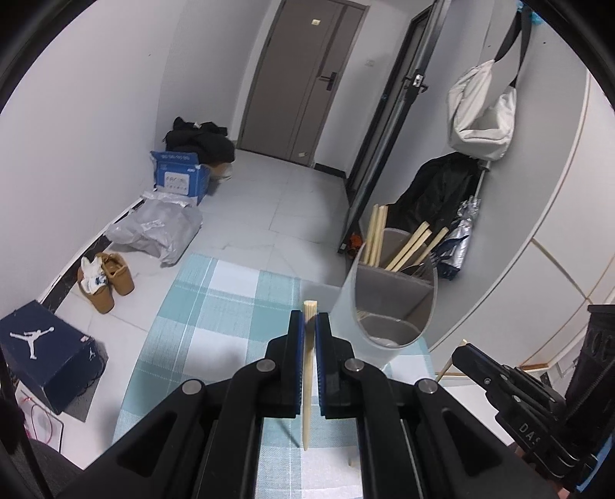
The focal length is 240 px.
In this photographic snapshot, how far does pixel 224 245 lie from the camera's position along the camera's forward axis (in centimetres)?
106.5

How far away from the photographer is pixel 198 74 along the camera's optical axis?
1030 millimetres

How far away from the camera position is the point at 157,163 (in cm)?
101.4

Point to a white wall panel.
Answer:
(538, 248)

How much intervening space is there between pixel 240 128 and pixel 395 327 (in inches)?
100.73

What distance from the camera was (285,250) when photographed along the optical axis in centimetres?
117.5

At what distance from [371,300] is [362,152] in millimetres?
2092

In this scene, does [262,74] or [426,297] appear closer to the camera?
[426,297]

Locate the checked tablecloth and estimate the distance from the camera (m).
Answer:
(215, 306), 0.320 m

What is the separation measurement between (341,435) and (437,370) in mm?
552

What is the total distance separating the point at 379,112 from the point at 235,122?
1.437 m

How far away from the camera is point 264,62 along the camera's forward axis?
171.4cm

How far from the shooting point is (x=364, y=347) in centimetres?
23.6

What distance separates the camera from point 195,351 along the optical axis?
259 mm

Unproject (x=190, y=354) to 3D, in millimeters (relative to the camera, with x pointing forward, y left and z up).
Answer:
(254, 144, -114)

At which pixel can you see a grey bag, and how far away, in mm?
(161, 230), 803 mm

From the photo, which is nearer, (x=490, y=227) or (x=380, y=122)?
(x=490, y=227)

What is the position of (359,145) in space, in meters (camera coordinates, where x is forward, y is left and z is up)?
(2.212, -0.553, 1.213)

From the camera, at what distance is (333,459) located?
20.3 cm

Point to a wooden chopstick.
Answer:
[308,395]

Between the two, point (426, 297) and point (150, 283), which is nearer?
point (426, 297)

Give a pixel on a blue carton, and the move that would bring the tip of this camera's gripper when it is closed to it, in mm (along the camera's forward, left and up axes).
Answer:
(180, 176), offset (962, 679, 500)

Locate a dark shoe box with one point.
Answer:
[42,352]
